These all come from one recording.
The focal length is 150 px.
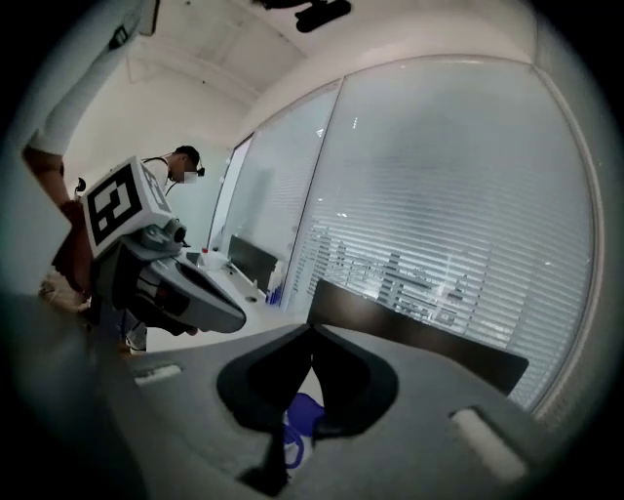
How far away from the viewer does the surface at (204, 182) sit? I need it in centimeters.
186.7
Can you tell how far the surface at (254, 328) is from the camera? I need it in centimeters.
52.3
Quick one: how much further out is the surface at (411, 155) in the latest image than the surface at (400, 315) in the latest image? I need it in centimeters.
6.4
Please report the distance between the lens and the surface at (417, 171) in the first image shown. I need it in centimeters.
42.6
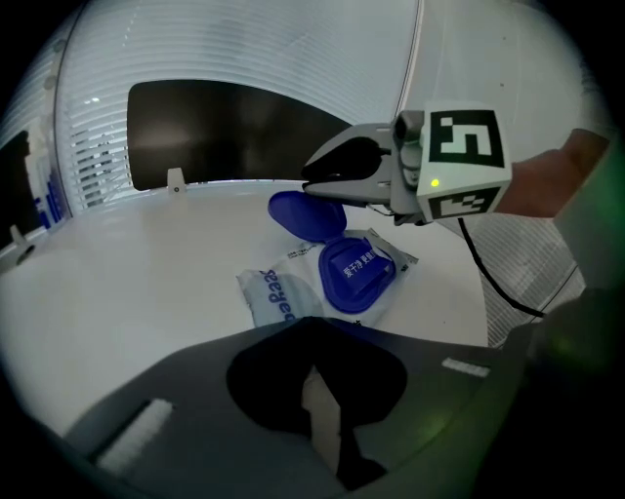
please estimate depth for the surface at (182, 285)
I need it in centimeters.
10.8
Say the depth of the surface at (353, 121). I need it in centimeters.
46.0
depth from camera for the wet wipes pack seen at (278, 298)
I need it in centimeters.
11.7
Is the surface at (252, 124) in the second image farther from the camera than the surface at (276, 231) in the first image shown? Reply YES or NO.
NO
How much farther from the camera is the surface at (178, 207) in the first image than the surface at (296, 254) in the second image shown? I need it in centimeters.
158.8
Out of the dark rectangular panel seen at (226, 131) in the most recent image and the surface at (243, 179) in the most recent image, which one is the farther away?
surface at (243, 179) in the most recent image
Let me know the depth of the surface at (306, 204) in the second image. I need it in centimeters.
16.2
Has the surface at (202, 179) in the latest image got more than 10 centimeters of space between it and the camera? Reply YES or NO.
YES
